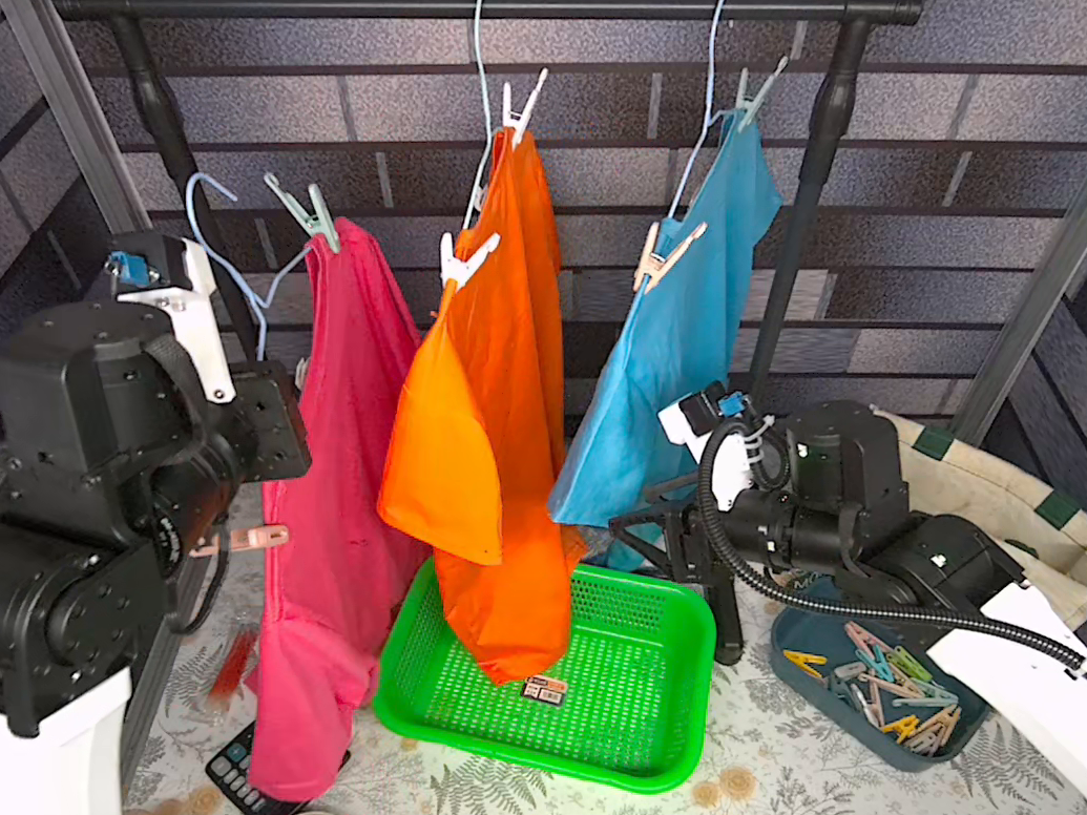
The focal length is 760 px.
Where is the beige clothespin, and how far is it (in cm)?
(655, 264), 60.3 cm
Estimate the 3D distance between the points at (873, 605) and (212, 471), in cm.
40.5
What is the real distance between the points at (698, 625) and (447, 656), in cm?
32.4
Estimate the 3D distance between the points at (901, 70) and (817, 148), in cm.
31.2
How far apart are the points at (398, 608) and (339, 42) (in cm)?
63.5
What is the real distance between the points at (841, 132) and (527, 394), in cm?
38.0
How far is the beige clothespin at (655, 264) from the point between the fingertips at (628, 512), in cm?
20.8
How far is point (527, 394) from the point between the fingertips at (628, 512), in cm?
22.1
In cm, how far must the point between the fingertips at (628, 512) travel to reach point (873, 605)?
23.4
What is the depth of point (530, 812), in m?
0.86
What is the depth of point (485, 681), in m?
0.97
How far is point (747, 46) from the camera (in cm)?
83.8
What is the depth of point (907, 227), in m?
1.00
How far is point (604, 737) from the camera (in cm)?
92.1
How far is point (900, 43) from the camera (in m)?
0.83
